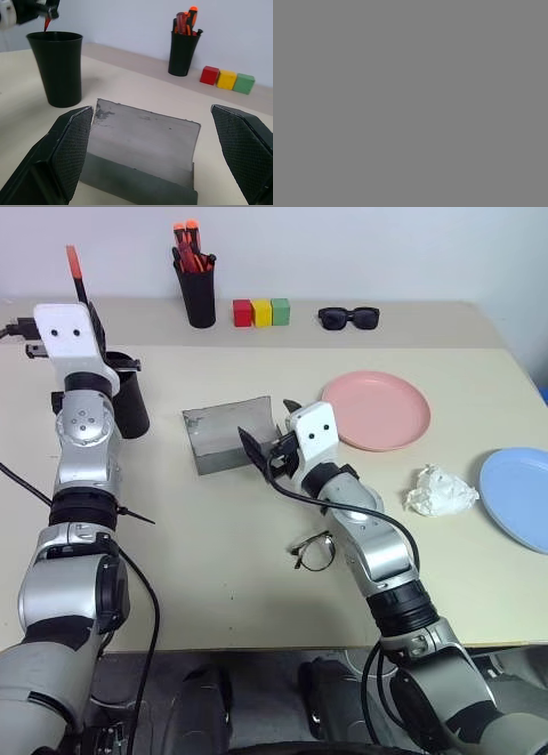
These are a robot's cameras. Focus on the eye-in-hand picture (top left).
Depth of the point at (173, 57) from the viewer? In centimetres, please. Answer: 47.6 centimetres.
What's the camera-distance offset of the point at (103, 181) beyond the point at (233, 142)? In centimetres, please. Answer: 8.6 centimetres.
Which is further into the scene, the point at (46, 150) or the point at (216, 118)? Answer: The point at (216, 118).
